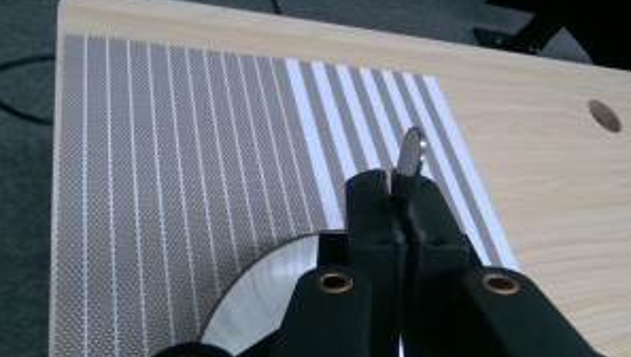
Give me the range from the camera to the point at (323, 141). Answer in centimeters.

around 34.0 centimeters

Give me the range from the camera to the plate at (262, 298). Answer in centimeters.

around 24.6 centimeters

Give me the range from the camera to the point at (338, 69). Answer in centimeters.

around 38.8 centimeters

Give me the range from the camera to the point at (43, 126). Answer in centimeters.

around 95.7 centimeters

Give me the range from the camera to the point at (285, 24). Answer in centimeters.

around 39.4 centimeters

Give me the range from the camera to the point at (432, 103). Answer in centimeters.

around 40.9 centimeters

